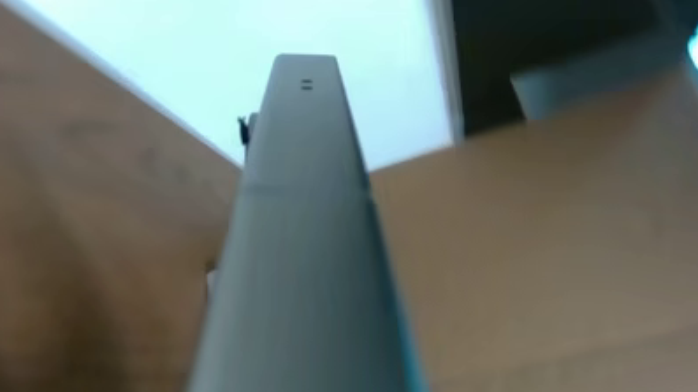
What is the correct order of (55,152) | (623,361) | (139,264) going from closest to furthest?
(55,152)
(139,264)
(623,361)

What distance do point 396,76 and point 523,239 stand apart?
1.355ft

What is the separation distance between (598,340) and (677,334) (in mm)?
113

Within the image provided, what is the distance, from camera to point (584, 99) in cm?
109.4

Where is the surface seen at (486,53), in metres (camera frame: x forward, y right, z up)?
(1.033, 0.238, 0.252)

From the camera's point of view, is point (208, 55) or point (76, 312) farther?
point (208, 55)

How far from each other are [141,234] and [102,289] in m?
0.103

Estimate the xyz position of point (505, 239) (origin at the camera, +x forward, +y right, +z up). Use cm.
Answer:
(105.9, 27.5, -7.8)

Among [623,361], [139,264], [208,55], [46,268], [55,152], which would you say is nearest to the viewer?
[46,268]

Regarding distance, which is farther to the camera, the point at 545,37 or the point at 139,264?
the point at 545,37

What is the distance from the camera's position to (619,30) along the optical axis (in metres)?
1.114

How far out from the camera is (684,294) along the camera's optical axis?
3.170 feet

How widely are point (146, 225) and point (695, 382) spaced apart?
85.0cm

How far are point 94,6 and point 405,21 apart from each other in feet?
1.178

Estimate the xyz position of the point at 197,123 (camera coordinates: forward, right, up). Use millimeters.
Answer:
(781, -213, 101)

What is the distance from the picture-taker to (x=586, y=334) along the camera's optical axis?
0.984m

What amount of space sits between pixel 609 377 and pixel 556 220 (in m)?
0.265

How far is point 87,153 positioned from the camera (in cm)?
52.3

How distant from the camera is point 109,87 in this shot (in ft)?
1.977

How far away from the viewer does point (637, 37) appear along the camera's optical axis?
1106 millimetres

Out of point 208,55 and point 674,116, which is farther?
point 674,116

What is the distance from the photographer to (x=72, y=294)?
0.446 m

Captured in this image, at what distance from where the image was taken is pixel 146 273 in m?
0.569
